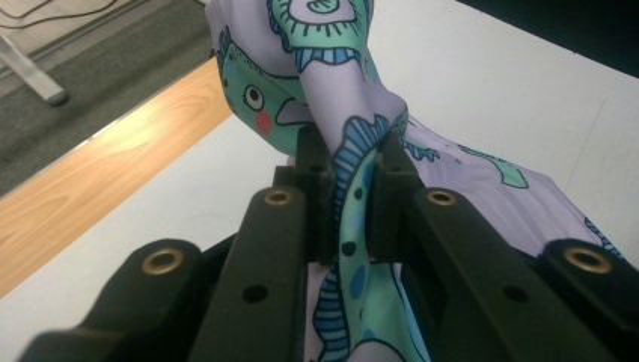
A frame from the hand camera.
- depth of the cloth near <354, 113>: 9.2 centimeters
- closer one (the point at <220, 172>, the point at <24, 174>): the point at <220, 172>
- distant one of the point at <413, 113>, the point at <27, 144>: the point at <27, 144>
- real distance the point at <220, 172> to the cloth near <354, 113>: 22.8 centimeters
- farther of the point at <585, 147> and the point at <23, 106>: the point at <23, 106>
